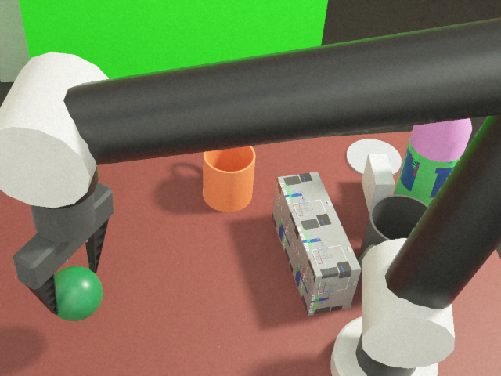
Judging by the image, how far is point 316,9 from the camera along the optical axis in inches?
85.99

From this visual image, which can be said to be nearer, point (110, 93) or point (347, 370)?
point (110, 93)

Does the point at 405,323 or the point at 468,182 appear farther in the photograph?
the point at 405,323

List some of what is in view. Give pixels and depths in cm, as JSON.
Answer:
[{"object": "box", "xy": [315, 244], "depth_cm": 95.3}, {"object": "ball", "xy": [77, 293], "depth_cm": 84.7}]

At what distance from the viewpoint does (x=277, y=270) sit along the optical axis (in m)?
1.029

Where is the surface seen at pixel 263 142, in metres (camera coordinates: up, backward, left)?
(0.039, -0.623, -0.011)

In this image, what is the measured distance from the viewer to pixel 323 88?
0.579 meters

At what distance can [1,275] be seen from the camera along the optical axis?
99.6cm

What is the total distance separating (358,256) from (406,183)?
12.6cm

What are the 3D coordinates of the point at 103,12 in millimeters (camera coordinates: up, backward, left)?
(504, -2077, 421)

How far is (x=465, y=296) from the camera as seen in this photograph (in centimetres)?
101.7

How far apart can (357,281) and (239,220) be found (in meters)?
0.224

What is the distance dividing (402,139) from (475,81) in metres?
0.695

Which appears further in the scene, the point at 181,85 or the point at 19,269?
the point at 19,269

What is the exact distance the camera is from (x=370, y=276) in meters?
0.813

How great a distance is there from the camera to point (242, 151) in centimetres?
110.3

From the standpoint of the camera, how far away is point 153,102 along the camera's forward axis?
61.4 cm

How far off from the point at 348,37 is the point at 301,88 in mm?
2491
